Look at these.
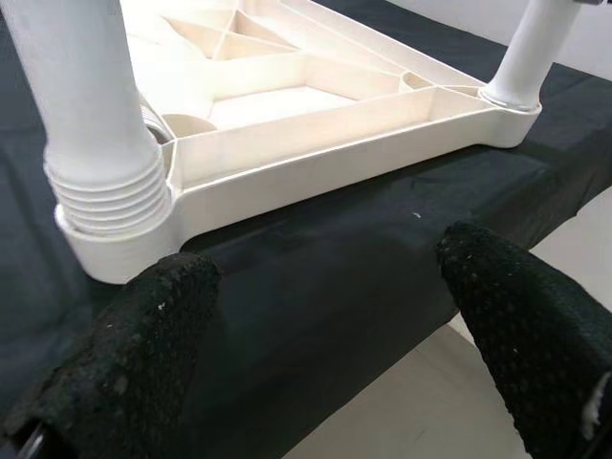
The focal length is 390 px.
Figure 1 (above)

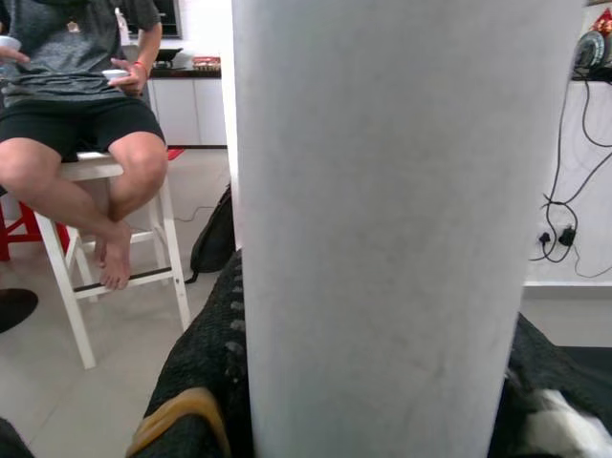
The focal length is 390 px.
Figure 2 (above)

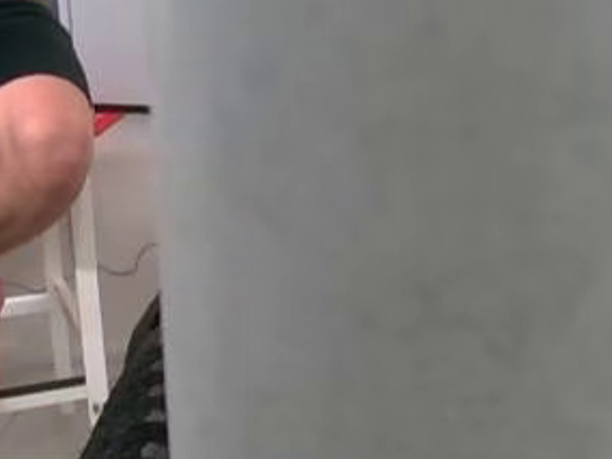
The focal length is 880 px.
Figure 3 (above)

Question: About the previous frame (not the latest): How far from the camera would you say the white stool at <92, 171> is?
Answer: 41.6 in

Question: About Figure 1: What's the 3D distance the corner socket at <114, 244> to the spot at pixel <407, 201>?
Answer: 7.9 in

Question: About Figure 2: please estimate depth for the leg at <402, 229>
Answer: 2.0 in

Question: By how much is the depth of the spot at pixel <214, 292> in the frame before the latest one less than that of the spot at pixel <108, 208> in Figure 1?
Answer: 4.2 in

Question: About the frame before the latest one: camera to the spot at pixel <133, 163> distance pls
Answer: 41.3 in

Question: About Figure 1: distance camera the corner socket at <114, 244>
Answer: 7.8 in

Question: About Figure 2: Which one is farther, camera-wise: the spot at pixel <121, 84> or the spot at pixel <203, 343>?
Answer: The spot at pixel <121, 84>

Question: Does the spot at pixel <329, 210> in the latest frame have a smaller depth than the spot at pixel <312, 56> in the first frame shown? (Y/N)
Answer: Y

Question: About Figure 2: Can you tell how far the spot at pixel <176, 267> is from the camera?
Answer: 52.4 in

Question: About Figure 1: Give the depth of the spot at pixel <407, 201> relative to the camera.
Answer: 11.6 in

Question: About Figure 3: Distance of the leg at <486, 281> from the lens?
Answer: 1.9 in

